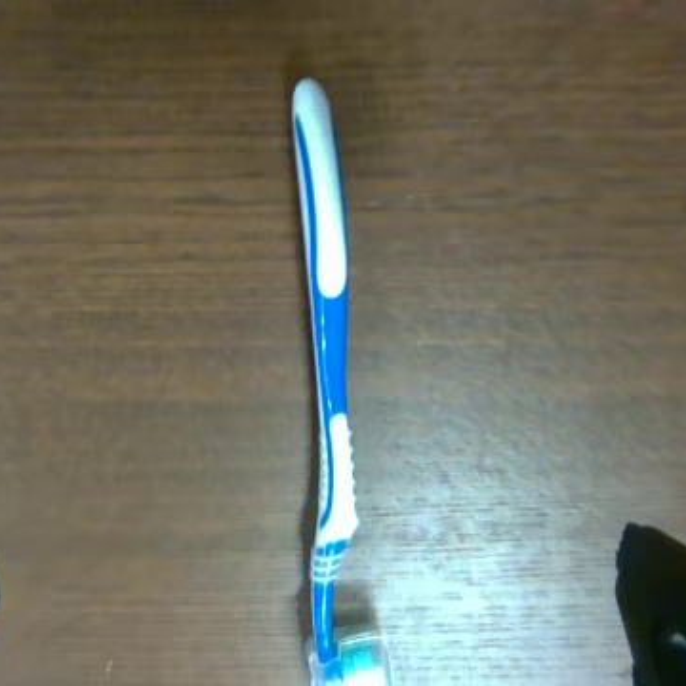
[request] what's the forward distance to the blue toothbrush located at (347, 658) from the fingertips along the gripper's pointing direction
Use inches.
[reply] 2.1 in
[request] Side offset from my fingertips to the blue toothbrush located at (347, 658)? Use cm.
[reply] 1.7 cm right
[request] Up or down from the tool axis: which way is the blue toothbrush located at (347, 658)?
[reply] down
